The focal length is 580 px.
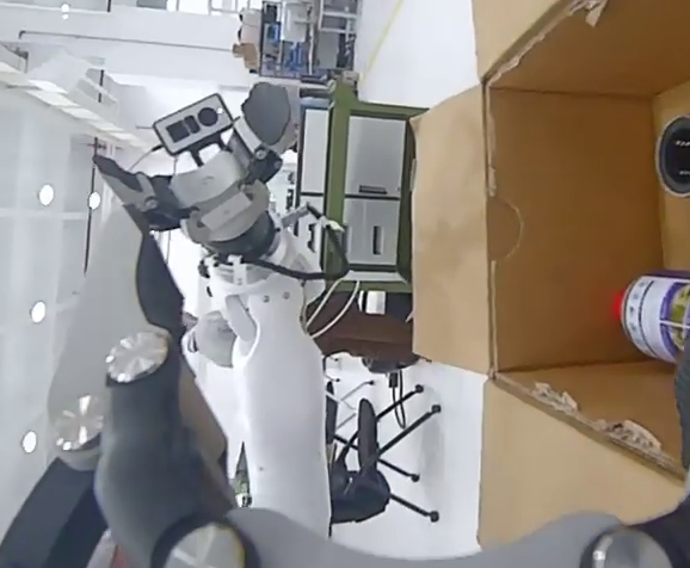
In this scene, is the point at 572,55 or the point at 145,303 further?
the point at 572,55

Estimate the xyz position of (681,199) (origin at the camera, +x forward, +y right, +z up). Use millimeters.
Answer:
(414, 265, 61)

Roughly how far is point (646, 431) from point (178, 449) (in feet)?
0.90

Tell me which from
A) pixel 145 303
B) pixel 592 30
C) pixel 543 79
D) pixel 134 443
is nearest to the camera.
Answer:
pixel 134 443

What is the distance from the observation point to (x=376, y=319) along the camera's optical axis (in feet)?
10.16

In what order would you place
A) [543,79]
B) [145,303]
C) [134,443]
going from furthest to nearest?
[543,79], [145,303], [134,443]

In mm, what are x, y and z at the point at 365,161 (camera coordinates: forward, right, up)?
(2015, 59, 423)

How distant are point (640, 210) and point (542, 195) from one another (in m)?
0.09

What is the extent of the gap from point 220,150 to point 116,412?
0.46 m

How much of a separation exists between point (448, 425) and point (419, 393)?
45.8cm

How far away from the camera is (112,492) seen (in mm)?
78

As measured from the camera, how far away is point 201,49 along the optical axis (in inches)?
217.31

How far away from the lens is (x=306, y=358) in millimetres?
573

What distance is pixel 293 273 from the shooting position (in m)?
0.55

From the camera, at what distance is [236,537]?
0.07m

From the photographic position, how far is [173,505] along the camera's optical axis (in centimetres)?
7.5

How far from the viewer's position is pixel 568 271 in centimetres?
44.0

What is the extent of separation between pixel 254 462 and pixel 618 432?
0.37m

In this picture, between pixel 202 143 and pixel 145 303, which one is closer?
pixel 145 303

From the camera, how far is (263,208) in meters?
0.49

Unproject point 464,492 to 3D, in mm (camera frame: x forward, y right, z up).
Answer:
(2633, 523, -926)

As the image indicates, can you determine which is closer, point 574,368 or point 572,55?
point 572,55

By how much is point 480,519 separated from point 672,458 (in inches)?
8.74
